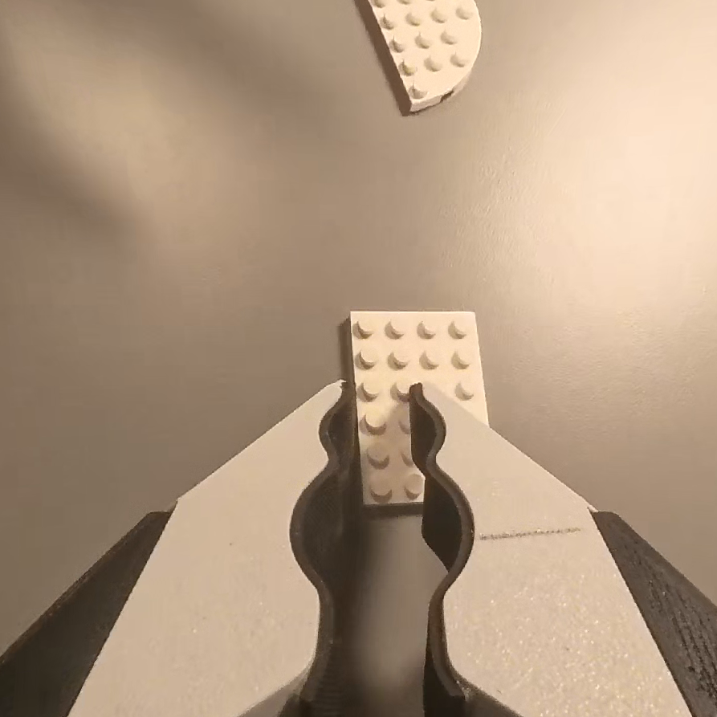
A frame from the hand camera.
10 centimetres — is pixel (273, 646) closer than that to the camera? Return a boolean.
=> true
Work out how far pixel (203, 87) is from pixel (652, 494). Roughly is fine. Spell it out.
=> sixteen centimetres
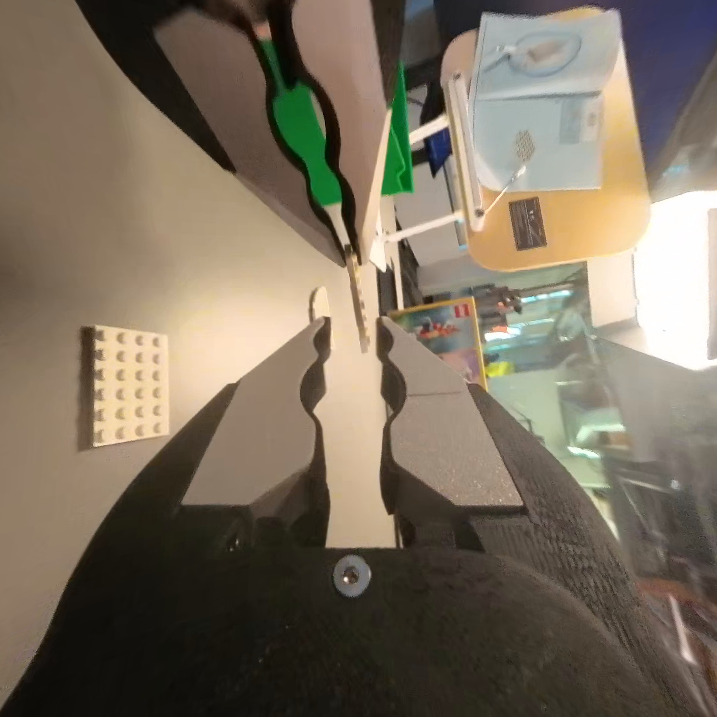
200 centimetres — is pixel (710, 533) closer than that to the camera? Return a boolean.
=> false
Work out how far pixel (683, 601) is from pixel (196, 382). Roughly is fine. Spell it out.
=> six hundred three centimetres
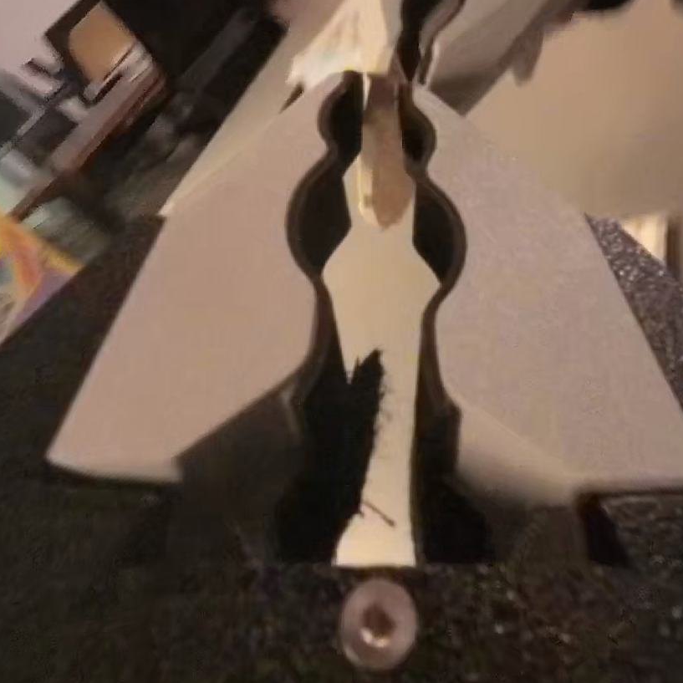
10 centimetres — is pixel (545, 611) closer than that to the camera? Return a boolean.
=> true
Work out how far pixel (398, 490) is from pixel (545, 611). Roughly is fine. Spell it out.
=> twenty centimetres
